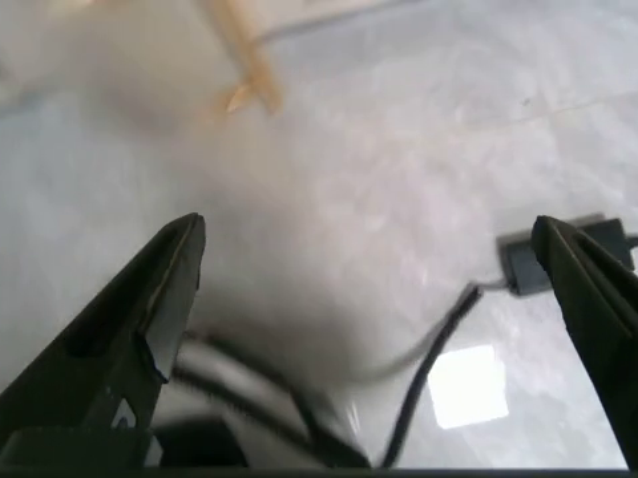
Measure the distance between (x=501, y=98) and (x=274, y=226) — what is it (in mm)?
485

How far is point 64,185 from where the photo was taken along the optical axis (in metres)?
0.89

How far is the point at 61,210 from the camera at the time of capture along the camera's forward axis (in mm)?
884

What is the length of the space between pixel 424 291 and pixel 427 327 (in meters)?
0.06

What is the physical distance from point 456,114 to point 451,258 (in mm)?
271

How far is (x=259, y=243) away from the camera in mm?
820

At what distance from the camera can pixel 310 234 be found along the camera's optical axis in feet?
2.65

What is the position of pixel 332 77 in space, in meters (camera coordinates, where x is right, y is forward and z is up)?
(0.028, 0.840, 0.314)

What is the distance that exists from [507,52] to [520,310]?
0.48 meters

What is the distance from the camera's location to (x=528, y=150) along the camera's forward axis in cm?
75.9

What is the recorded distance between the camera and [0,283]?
88.8cm

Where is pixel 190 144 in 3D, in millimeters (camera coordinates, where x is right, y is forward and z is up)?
(-250, 865, 187)

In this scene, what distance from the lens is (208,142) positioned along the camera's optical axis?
2.824 feet

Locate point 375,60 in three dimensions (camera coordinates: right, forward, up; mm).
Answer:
(110, 832, 346)

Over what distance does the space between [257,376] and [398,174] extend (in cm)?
43.1

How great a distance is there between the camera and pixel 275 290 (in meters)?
0.80

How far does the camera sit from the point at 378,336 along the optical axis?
0.76 m

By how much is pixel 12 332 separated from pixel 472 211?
91.9 cm
